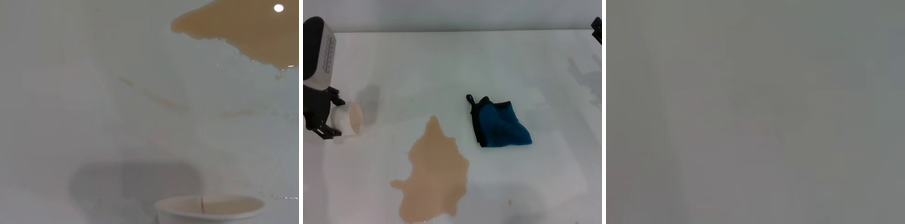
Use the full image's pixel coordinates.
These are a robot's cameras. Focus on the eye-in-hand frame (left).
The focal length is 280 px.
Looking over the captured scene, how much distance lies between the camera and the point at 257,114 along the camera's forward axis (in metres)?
0.25

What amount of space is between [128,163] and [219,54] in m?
0.14

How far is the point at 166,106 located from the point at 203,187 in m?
0.08

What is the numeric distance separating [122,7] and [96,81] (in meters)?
0.09

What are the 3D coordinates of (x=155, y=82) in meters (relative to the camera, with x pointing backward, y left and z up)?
(-0.279, -0.009, 0.030)

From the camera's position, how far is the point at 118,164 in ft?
0.88

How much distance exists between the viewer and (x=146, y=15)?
0.30m

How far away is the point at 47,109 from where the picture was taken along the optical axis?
296 millimetres

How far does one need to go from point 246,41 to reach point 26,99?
0.23 meters

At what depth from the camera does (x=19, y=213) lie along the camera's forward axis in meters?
0.28

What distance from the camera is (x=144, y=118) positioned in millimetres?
273

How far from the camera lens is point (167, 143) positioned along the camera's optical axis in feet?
0.86

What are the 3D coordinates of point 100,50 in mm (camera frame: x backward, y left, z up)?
(-299, 48, 66)

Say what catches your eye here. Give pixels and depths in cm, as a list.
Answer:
- puddle [243,28]: 27.3 cm

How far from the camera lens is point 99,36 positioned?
0.30 metres
